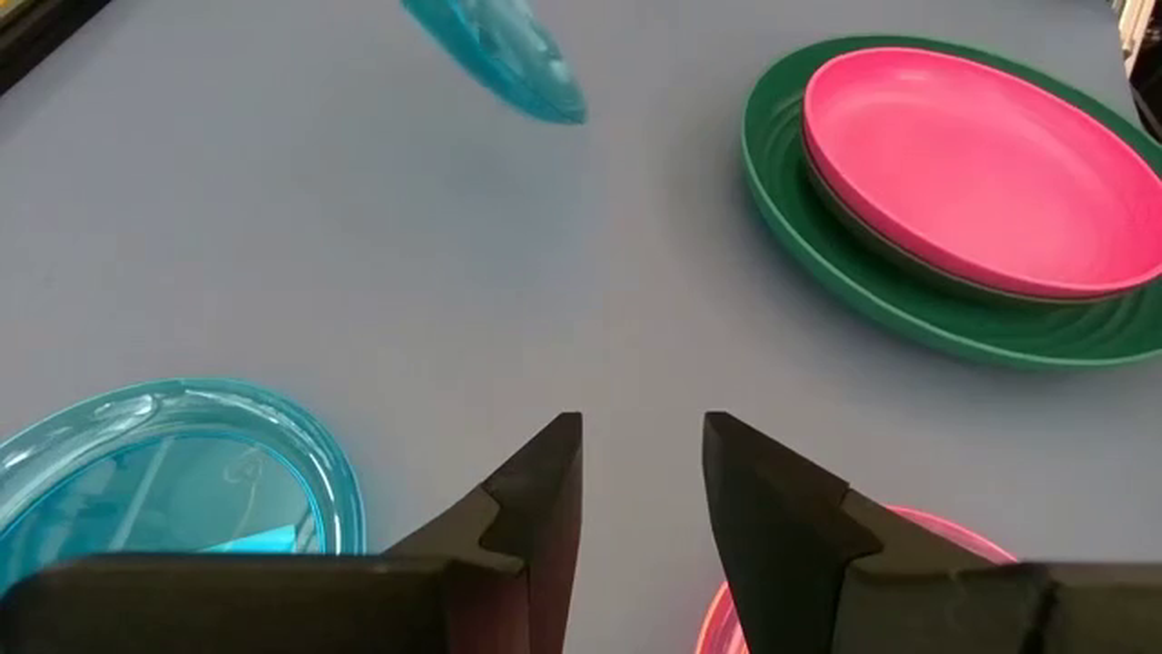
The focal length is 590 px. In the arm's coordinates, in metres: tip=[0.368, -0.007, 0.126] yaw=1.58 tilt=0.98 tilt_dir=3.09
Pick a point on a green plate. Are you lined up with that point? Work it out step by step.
Green plate: pixel (1099, 335)
Going straight down, the gripper lands at: (585, 593)
Error right in the image: about 0.238 m
Error up in the image: about 0.111 m
Image right, in the arm's axes = (cos(yaw), sin(yaw)) = (cos(1.58), sin(1.58)) = (-0.009, 1.000)
Image up, in the arm's axes = (-sin(yaw), cos(yaw)) = (-1.000, -0.009)
Move = error right * image right + error up * image up = 0.238 * (-0.009, 1.000) + 0.111 * (-1.000, -0.009) = (-0.113, 0.237) m
Goal = tip + move = (0.368, -0.007) + (-0.113, 0.237) = (0.255, 0.230) m
Length of the move = sqrt((-0.113)^2 + 0.237^2) = 0.263 m
Lined up (within 0.02 m)? 0.263 >= 0.02, so no
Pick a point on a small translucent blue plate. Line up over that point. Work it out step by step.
Small translucent blue plate: pixel (184, 464)
Going straight down, the gripper lands at: (585, 593)
Error right in the image: about -0.154 m
Error up in the image: about 0.041 m
Image right, in the arm's axes = (cos(yaw), sin(yaw)) = (cos(1.58), sin(1.58)) = (-0.009, 1.000)
Image up, in the arm's axes = (-sin(yaw), cos(yaw)) = (-1.000, -0.009)
Move = error right * image right + error up * image up = -0.154 * (-0.009, 1.000) + 0.041 * (-1.000, -0.009) = (-0.040, -0.154) m
Goal = tip + move = (0.368, -0.007) + (-0.040, -0.154) = (0.328, -0.161) m
Length of the move = sqrt((-0.040)^2 + (-0.154)^2) = 0.159 m
Lined up before the move (within 0.02 m)? 0.159 >= 0.02, so no
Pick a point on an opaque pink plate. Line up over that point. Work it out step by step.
Opaque pink plate: pixel (970, 164)
Going straight down, the gripper lands at: (585, 593)
Error right in the image: about 0.223 m
Error up in the image: about 0.232 m
Image right, in the arm's axes = (cos(yaw), sin(yaw)) = (cos(1.58), sin(1.58)) = (-0.009, 1.000)
Image up, in the arm's axes = (-sin(yaw), cos(yaw)) = (-1.000, -0.009)
Move = error right * image right + error up * image up = 0.223 * (-0.009, 1.000) + 0.232 * (-1.000, -0.009) = (-0.234, 0.221) m
Goal = tip + move = (0.368, -0.007) + (-0.234, 0.221) = (0.134, 0.214) m
Length of the move = sqrt((-0.234)^2 + 0.221^2) = 0.322 m
Lined up before the move (within 0.02 m)? 0.322 >= 0.02, so no
